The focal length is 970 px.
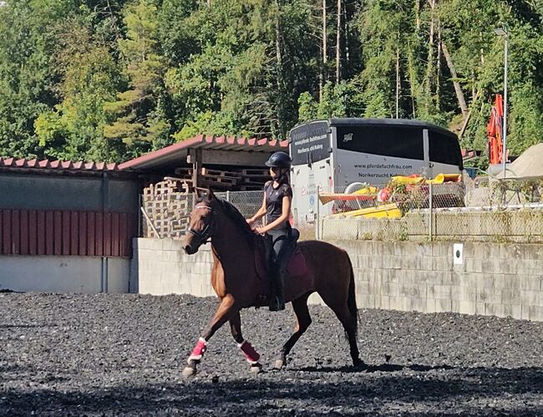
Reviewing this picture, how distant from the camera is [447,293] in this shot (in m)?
16.9

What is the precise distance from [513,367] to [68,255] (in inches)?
775

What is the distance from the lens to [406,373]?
10.3 m

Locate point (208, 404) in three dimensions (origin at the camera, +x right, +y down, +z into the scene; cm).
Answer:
(-54, 167, 827)

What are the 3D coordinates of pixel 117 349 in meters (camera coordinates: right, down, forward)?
(-2.12, 1.94, 13.31)

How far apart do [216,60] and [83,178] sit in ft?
90.1

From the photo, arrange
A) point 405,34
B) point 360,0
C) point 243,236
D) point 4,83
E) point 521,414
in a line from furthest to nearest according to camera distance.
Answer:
point 4,83 > point 360,0 > point 405,34 > point 243,236 > point 521,414

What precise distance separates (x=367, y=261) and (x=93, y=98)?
4503cm

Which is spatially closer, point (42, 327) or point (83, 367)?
point (83, 367)

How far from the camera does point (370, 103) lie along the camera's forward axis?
48.1 m

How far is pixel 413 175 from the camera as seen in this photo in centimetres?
2489

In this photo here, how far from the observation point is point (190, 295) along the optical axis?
2367 centimetres

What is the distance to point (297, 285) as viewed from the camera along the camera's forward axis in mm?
11047

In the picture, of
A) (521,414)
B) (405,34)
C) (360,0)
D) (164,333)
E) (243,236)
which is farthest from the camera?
(360,0)

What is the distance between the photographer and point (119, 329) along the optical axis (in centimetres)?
1614

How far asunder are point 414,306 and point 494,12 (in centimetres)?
2481

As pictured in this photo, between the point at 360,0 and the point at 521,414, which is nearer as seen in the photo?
the point at 521,414

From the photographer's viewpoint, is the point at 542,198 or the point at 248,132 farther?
the point at 248,132

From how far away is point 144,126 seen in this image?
58781mm

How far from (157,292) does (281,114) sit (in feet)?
87.4

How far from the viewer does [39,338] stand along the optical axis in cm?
1482

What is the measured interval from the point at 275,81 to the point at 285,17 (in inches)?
141

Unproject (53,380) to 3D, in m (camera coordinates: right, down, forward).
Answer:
(-2.24, 1.77, 9.96)
